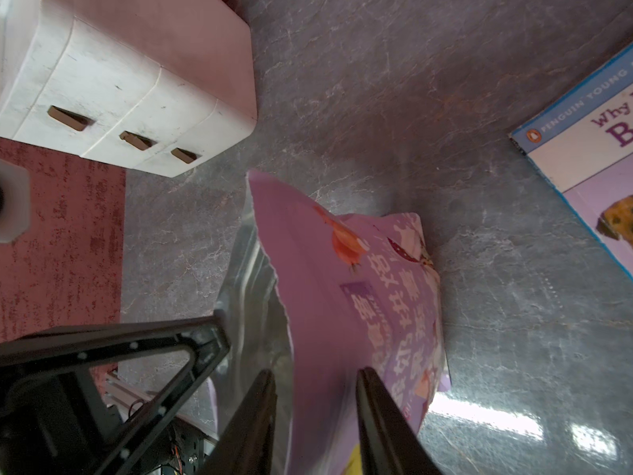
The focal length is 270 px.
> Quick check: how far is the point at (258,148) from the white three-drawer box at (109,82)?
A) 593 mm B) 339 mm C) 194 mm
C
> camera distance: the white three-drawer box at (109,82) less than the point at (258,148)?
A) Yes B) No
A
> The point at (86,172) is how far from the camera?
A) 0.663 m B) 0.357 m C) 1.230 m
A
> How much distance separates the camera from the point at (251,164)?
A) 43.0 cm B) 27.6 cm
A
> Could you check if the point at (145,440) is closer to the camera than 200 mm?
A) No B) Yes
B
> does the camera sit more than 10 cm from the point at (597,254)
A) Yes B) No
A
